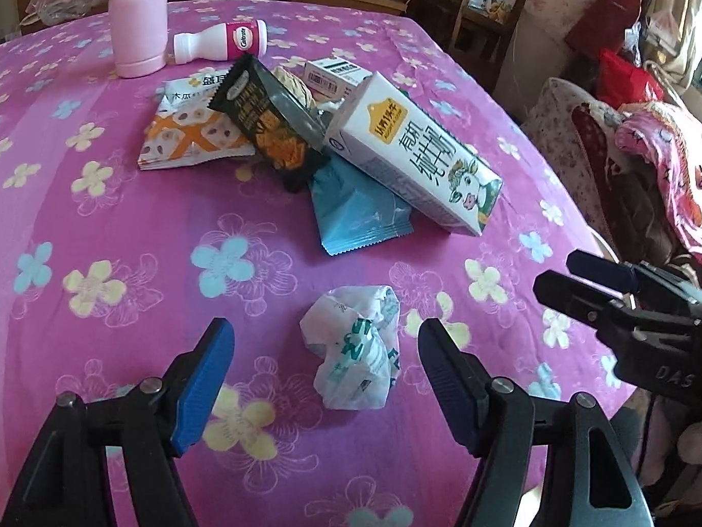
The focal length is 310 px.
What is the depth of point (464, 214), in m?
0.187
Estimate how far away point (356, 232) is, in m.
0.193
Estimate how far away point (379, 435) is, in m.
0.135
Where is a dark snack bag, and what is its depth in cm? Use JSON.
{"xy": [272, 118], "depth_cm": 17.9}
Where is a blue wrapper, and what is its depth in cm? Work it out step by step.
Pixel: (359, 212)
Endpoints: (314, 210), (388, 189)
Size in the image = √((388 - 314)² + (210 - 189)²) = 77 px
Real size ≈ 5.0 cm
Depth = focal length · real size / size in the image = 310 · 5.0 / 77 = 20.1 cm
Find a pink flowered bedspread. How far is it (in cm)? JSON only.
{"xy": [56, 272], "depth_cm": 14.2}
